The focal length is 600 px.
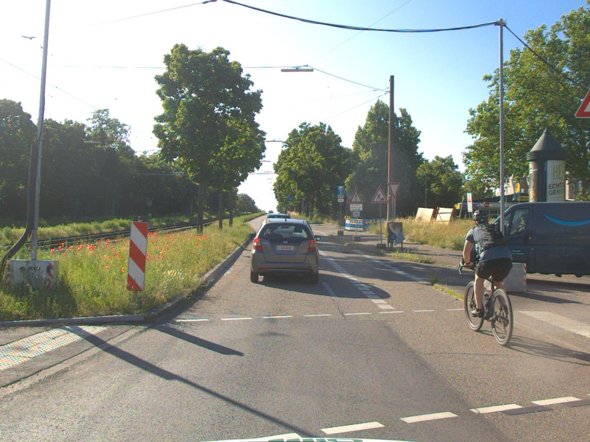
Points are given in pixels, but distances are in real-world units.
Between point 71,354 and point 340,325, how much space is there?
13.0 ft

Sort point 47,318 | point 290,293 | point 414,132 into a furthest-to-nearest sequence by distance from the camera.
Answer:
point 414,132, point 290,293, point 47,318

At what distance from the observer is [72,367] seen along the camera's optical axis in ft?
20.3

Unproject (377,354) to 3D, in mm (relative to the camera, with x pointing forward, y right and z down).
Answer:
(7028, 965, 1503)

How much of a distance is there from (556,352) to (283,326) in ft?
12.0

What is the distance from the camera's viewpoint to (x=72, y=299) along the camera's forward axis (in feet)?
29.3

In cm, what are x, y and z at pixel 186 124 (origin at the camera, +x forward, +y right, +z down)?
(2583, -474, -401)

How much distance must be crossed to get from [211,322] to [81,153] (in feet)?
231

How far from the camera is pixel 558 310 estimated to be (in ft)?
36.5

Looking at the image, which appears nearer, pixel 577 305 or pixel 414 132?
pixel 577 305

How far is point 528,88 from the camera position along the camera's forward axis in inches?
1787

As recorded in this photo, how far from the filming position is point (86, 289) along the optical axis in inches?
371

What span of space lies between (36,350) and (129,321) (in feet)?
6.42

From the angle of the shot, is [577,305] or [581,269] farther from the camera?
[581,269]

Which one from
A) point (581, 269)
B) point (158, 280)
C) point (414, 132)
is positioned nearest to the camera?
point (158, 280)

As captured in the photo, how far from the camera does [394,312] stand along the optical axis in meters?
10.4

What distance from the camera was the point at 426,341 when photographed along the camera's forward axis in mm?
7947

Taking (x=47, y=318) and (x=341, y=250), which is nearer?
(x=47, y=318)

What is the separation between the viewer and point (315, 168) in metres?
70.1

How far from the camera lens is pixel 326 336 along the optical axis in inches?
318

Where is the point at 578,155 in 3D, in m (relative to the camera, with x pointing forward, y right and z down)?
(43.29, 20.40, -4.47)

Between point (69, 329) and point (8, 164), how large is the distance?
54.7 meters

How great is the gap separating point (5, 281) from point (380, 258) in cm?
1707
